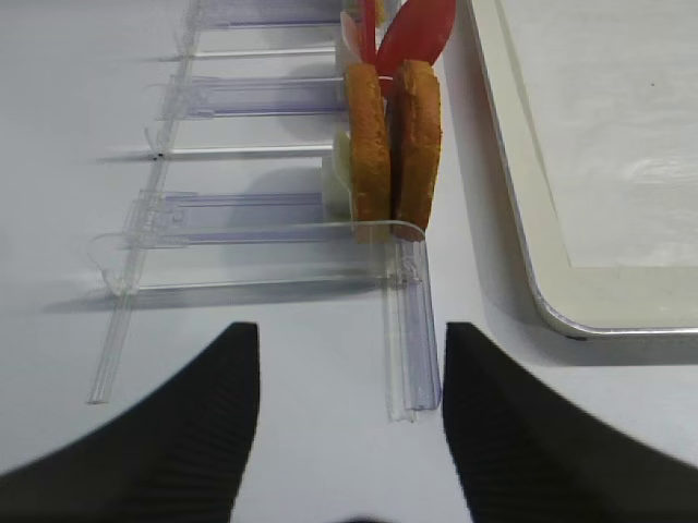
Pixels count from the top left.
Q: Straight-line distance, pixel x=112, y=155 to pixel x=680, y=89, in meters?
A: about 0.413 m
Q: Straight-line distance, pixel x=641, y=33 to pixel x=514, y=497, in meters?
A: about 0.458 m
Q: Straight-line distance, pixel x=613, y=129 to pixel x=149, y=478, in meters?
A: about 0.389 m
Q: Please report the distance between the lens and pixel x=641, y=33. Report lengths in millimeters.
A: about 431 mm
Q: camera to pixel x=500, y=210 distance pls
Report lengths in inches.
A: about 13.5 in
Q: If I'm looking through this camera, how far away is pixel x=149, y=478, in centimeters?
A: about 6.0 cm
